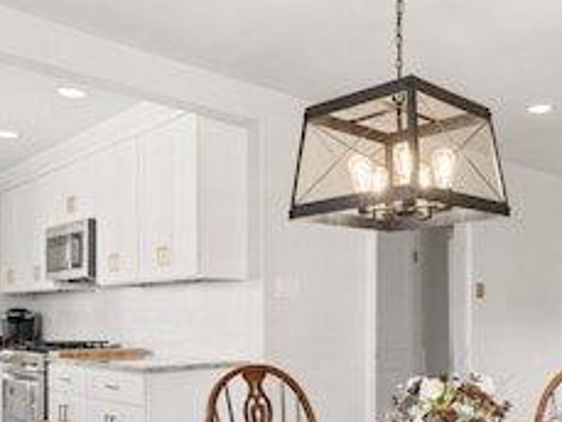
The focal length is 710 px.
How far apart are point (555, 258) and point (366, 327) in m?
2.73

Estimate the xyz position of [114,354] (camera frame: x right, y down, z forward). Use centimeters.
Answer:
(-107, 96, 471)

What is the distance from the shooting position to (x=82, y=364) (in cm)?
422

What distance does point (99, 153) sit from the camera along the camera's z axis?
529cm

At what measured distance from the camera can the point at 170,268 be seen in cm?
429

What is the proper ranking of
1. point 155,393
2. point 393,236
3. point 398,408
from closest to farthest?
point 398,408 < point 155,393 < point 393,236

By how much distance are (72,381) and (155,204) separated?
1179mm

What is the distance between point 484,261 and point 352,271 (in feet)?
5.60

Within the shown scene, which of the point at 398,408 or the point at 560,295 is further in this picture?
the point at 560,295

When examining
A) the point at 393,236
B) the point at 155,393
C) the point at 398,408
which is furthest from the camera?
the point at 393,236

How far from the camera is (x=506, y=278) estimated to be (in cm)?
569

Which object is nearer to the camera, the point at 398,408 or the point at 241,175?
the point at 398,408

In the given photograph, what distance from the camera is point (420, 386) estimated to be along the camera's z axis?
1842 mm

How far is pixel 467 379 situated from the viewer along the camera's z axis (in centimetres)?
183

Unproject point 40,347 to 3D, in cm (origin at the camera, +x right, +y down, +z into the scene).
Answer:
(-182, 108, 563)

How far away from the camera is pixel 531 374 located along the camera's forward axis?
18.9ft

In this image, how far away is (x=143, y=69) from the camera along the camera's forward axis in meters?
3.66

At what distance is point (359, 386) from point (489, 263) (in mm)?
1931

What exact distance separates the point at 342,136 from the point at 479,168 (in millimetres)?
403

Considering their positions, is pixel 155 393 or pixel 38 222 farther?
pixel 38 222

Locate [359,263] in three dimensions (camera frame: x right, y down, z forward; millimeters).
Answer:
(494, 336, 4331)

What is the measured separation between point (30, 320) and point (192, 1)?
429 cm

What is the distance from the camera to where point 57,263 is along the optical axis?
18.3 ft
